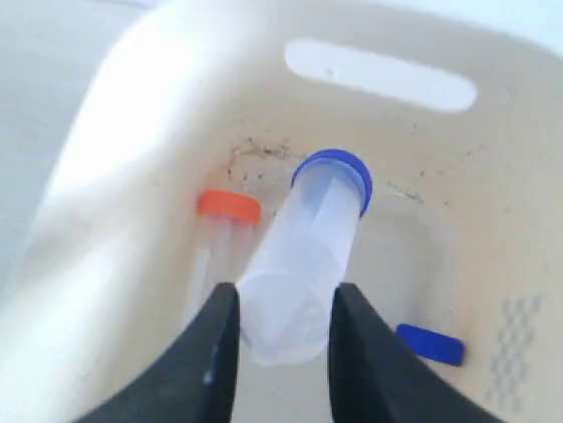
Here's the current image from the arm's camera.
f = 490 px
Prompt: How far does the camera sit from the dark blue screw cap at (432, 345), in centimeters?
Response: Close to 25.1 cm.

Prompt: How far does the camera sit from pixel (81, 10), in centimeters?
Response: Close to 33.1 cm.

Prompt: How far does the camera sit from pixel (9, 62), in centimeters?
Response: Close to 32.7 cm.

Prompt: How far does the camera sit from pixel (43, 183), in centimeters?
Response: Close to 30.8 cm.

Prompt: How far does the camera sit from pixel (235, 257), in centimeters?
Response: Close to 28.3 cm.

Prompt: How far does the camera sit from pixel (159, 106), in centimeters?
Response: Close to 18.9 cm.

